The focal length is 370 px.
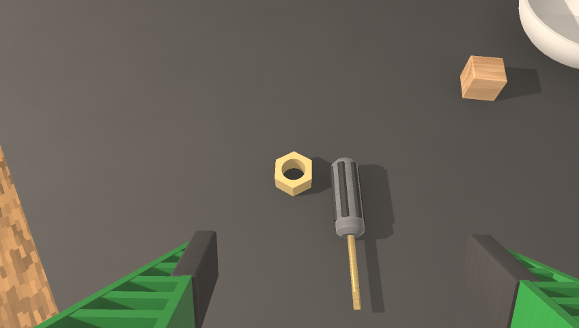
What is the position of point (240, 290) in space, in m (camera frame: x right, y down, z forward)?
(-0.031, 0.079, 0.234)

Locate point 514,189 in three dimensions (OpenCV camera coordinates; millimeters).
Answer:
(159, 18, 263)

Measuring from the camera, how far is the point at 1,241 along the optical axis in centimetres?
101.9

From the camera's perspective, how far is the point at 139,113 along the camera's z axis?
0.306 meters

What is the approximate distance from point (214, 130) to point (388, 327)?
18.7 cm

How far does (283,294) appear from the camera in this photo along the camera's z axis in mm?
232

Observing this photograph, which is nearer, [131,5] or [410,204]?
[410,204]

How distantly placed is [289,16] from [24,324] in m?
1.005

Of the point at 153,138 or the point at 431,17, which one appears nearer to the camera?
the point at 153,138

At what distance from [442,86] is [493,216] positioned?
11.7cm

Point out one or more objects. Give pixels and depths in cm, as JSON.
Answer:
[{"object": "block", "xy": [483, 78], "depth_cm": 28.3}, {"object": "nut", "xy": [293, 163], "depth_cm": 27.1}, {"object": "screwdriver", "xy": [348, 212], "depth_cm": 23.7}]

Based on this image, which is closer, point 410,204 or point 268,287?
point 268,287

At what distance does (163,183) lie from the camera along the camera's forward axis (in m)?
0.273

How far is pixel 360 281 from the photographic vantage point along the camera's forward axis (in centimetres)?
23.4

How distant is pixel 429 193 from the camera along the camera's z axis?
0.864ft

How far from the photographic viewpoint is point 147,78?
325 millimetres

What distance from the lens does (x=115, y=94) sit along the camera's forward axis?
0.317 metres

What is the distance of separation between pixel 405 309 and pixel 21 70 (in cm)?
37.2
